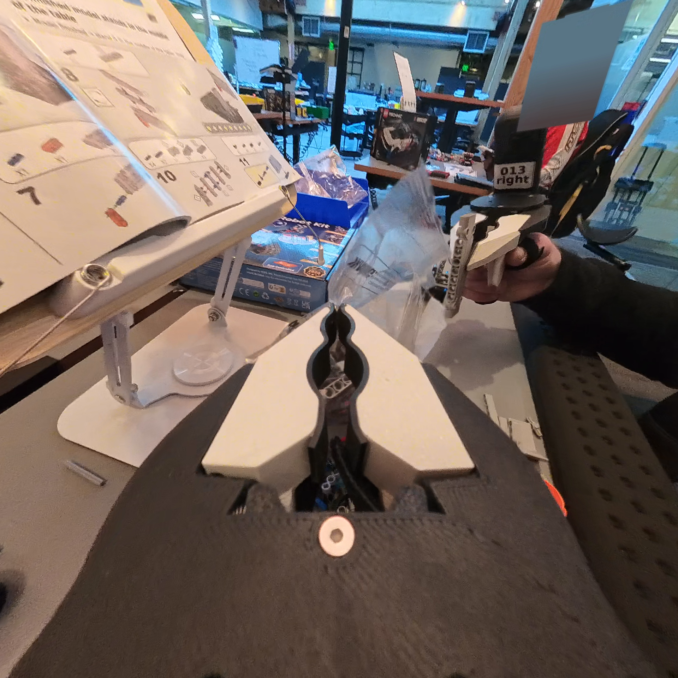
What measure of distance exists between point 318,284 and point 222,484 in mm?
348

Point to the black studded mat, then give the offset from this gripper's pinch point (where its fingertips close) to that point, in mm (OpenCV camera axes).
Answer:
[605, 458], offset (249, 128, 115)

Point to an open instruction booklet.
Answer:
(110, 121)

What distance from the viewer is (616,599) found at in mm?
189

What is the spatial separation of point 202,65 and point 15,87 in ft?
0.662

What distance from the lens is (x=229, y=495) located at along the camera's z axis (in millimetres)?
59

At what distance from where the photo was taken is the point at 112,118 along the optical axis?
0.173m

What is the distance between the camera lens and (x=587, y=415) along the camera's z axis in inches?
12.02

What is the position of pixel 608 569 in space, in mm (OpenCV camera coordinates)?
(192, 164, 202)

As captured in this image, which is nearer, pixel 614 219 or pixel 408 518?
pixel 408 518

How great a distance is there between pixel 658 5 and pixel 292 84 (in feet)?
15.028

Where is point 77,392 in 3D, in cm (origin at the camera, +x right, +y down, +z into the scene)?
(-26.2, 5.3, 28.4)

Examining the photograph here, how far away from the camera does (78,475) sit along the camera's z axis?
229mm

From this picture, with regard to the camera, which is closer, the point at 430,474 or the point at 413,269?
the point at 430,474

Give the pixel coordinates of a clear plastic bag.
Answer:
(388, 253)

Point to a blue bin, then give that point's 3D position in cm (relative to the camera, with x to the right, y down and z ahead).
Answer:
(330, 209), at (-1.6, -24.7, 54.3)

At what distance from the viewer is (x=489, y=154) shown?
71.84 inches

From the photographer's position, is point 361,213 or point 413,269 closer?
point 413,269

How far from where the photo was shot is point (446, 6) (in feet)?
16.336

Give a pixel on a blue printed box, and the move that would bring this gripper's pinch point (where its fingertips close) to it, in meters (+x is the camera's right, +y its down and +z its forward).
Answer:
(279,267), offset (-0.084, -0.084, 0.248)

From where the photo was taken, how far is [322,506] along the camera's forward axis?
22.5cm

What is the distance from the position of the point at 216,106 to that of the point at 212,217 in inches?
5.87

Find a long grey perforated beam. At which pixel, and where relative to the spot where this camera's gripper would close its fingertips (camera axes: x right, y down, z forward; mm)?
[457, 264], offset (96, -45, 80)
